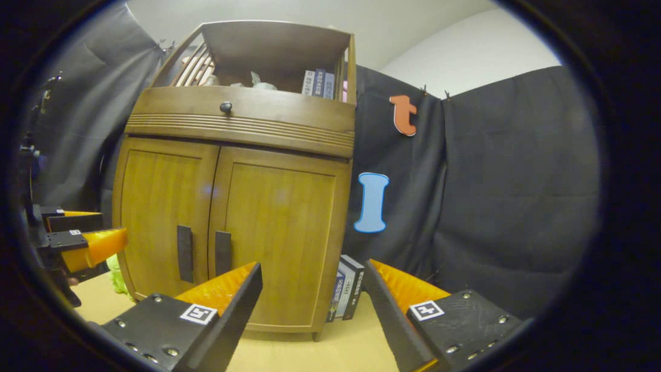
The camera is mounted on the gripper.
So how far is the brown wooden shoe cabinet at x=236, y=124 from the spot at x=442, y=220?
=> Roughly 81.1 centimeters.
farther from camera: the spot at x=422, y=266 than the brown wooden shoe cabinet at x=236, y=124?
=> Yes.
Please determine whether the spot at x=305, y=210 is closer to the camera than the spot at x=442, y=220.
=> Yes.
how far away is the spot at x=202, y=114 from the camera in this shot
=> Roughly 28.5 centimeters.
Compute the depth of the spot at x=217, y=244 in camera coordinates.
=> Roughly 27.6 centimeters.
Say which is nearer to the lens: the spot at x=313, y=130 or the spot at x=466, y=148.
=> The spot at x=313, y=130.
